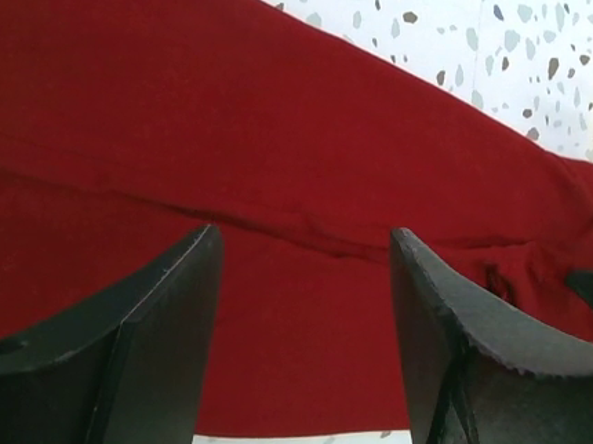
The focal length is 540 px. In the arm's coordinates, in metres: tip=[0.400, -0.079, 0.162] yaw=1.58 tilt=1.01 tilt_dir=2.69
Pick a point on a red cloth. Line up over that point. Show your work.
Red cloth: pixel (93, 101)
Going straight down, the gripper lands at: (144, 201)
Offset right in the picture ≈ -0.024 m
Offset up in the picture ≈ 0.049 m
Picture right, in the arm's axes = (cos(yaw), sin(yaw)) = (cos(1.58), sin(1.58)) = (-0.009, 1.000)
Picture up, in the arm's axes = (-sin(yaw), cos(yaw)) = (-1.000, -0.009)
Move = offset right × picture right + offset up × picture up = -0.024 × (-0.009, 1.000) + 0.049 × (-1.000, -0.009) = (-0.049, -0.024) m
Target = tip + move = (0.400, -0.079) + (-0.049, -0.024) = (0.351, -0.103) m
Distance to move = √((-0.049)² + (-0.024)²) = 0.055 m
Lined up before moving (within 0.02 m)? 0.055 ≥ 0.02, so no
